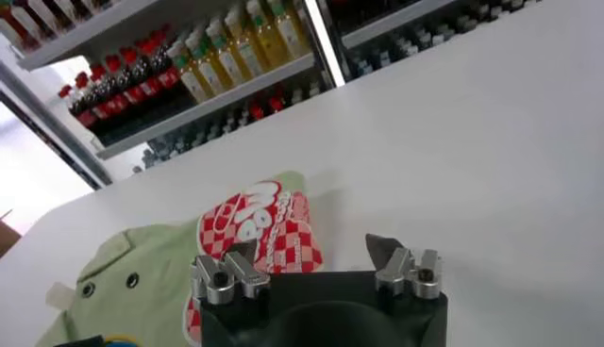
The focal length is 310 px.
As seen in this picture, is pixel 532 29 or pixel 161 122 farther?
pixel 161 122

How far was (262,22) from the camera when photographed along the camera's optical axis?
95.7 centimetres

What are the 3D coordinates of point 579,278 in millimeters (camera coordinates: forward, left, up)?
(182, -161, -59)

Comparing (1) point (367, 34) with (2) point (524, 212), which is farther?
(1) point (367, 34)

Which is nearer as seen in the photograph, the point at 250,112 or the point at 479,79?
the point at 479,79

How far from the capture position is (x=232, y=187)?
1.373 ft

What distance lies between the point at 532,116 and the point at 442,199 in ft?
0.416

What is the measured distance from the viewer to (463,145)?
0.300 metres

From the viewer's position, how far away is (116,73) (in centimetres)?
103.6

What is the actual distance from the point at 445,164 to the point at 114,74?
3.674 feet

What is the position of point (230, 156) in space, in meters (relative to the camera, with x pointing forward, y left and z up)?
(0.492, 0.118, 0.033)

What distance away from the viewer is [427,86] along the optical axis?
16.00 inches

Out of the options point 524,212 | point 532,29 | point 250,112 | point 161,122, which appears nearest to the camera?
point 524,212

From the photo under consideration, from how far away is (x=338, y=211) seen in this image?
0.995 ft

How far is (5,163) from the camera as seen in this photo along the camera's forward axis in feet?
6.704

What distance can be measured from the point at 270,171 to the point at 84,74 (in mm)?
1154

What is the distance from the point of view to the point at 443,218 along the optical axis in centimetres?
25.0

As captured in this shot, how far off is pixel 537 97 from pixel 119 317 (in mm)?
475

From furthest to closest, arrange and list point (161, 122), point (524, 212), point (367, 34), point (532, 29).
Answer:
1. point (161, 122)
2. point (367, 34)
3. point (532, 29)
4. point (524, 212)

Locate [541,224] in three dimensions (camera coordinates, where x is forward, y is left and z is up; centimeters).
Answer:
(21.5, -16.3, -3.3)

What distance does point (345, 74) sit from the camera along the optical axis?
3.040ft

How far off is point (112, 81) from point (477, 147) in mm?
1150

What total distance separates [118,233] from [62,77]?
167.0 cm
